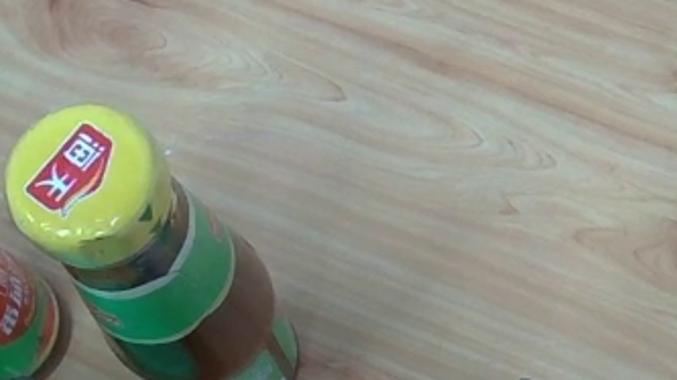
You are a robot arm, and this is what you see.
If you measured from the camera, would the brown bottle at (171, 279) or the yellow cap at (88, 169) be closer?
The yellow cap
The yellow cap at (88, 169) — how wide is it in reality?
33 mm
